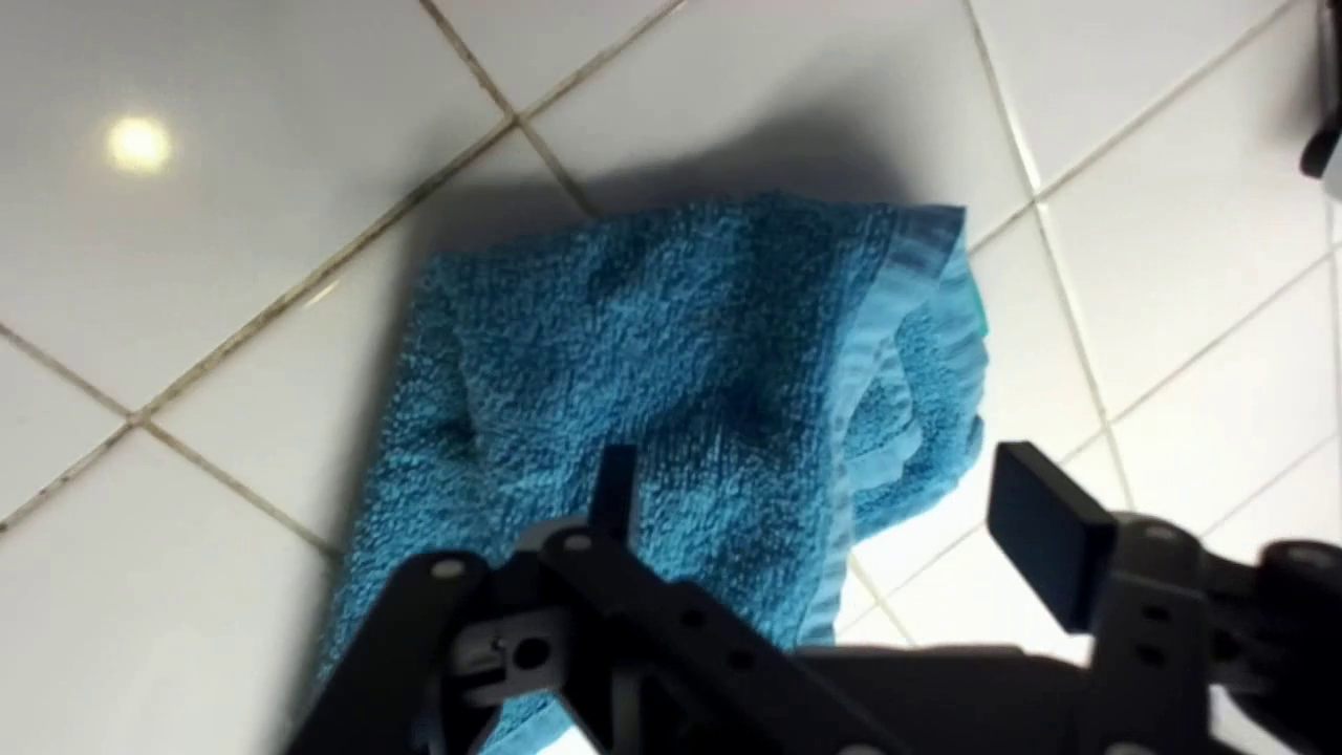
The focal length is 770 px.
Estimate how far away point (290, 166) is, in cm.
16.2
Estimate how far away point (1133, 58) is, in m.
0.223
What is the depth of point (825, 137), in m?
0.201
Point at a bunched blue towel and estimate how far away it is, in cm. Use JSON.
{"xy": [649, 345], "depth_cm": 18.5}
